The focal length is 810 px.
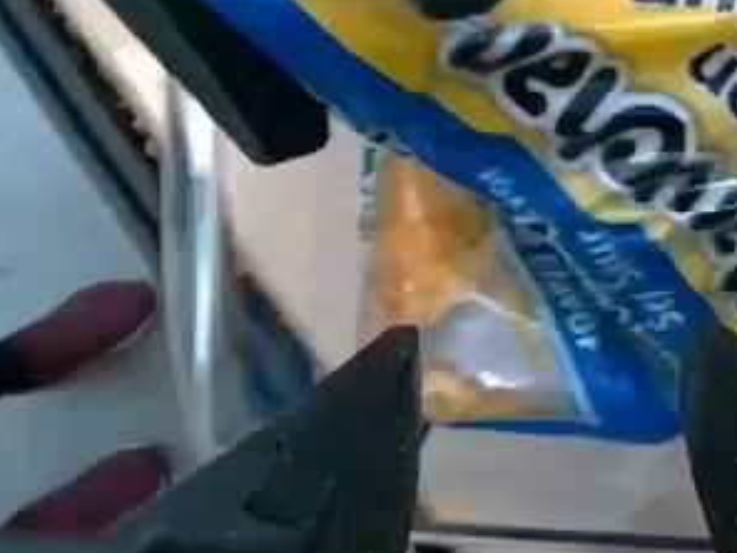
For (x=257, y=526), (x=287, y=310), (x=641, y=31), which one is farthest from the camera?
(x=287, y=310)

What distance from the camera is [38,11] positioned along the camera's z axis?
1.010ft

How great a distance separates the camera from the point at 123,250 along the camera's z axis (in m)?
1.274

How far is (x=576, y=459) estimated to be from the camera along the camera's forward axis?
0.752 feet

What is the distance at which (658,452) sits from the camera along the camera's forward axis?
22.1 centimetres

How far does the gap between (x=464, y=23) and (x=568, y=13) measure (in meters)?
0.011

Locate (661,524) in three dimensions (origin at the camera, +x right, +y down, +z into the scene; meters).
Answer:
(0.083, 0.071, 0.225)

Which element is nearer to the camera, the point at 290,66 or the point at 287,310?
the point at 290,66

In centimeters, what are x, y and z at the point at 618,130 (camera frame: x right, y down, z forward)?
(2.9, -1.7, 9.1)

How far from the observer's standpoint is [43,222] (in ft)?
4.314

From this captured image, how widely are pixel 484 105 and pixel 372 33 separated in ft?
0.050

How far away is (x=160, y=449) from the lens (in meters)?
1.266

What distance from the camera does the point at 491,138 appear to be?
3.68 inches

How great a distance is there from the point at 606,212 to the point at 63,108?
25.5cm

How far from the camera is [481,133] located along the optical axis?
0.093 meters

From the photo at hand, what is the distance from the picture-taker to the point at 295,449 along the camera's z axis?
7.1 centimetres

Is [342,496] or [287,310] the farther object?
[287,310]

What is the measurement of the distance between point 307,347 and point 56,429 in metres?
1.174

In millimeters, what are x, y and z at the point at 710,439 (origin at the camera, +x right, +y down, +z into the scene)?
(40, 19, 91)

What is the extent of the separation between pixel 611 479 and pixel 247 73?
172 mm

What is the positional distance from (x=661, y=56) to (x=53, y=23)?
275 mm

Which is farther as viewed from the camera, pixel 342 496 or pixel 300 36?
pixel 300 36

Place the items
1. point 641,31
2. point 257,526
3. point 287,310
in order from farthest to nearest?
point 287,310 > point 641,31 > point 257,526
